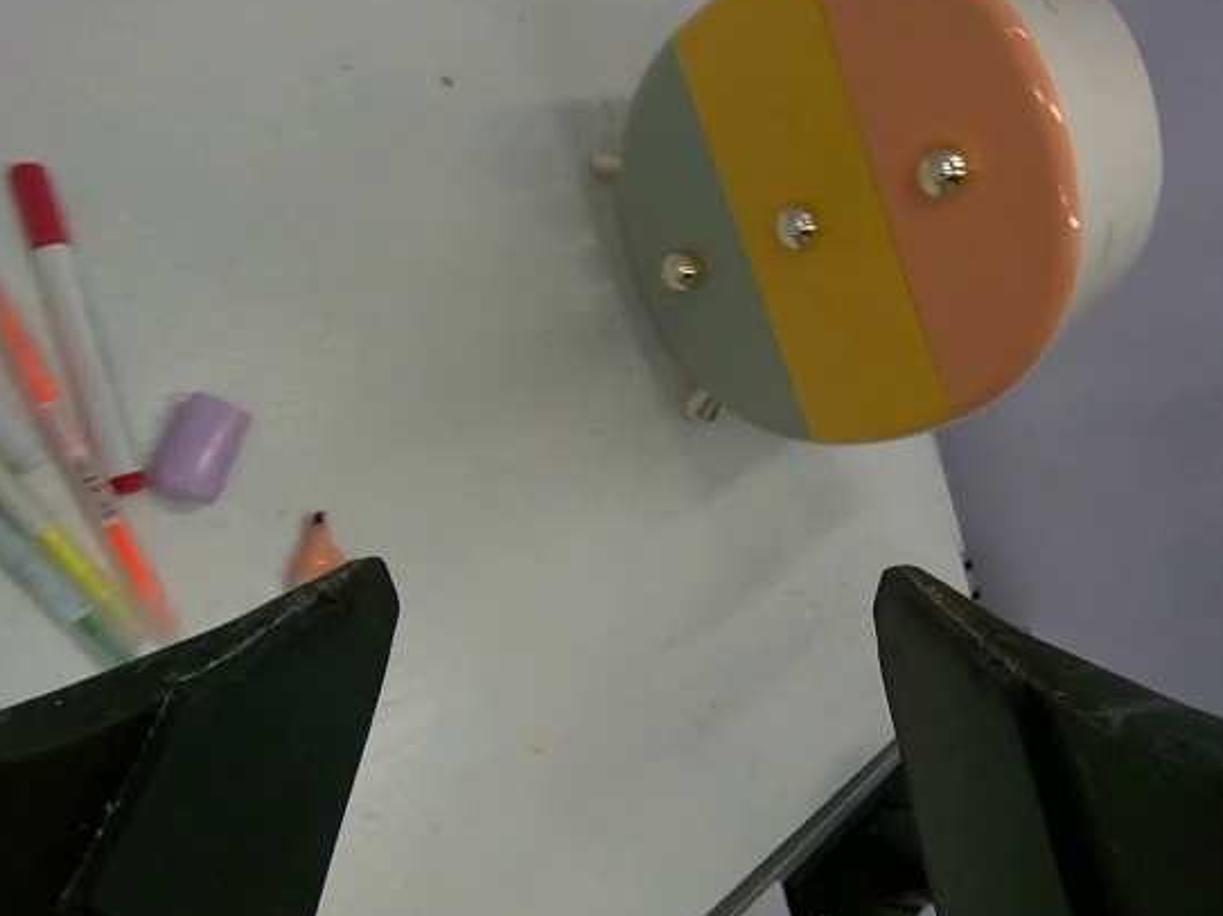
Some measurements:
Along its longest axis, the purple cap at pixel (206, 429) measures 4 cm.
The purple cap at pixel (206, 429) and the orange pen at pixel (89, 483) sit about 4 cm from each other.
